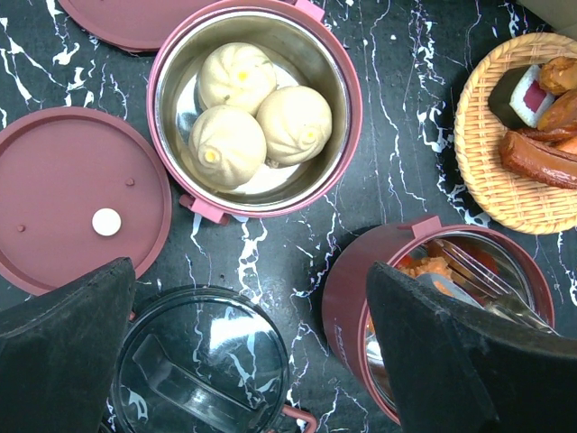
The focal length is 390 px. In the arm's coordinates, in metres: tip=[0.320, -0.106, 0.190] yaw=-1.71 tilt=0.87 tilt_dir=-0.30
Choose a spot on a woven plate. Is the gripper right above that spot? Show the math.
Woven plate: at (539, 209)
Going straight down, the gripper lands at: (213, 236)
Offset right in the picture ≈ 0.298 m
Offset up in the picture ≈ 0.024 m
Picture right, in the arm's axes = (cos(yaw), sin(yaw)) = (cos(-1.71), sin(-1.71)) = (-0.139, -0.990)
Picture up, in the arm's axes = (-sin(yaw), cos(yaw)) = (0.990, -0.139)
Move = offset right × picture right + offset up × picture up = 0.298 × (-0.139, -0.990) + 0.024 × (0.990, -0.139) = (-0.018, -0.298) m
Goal = tip + move = (0.320, -0.106) + (-0.018, -0.298) = (0.302, -0.404) m
Distance to move = √((-0.018)² + (-0.298)²) = 0.299 m
Lined up (within 0.02 m)? 0.299 ≥ 0.02, so no
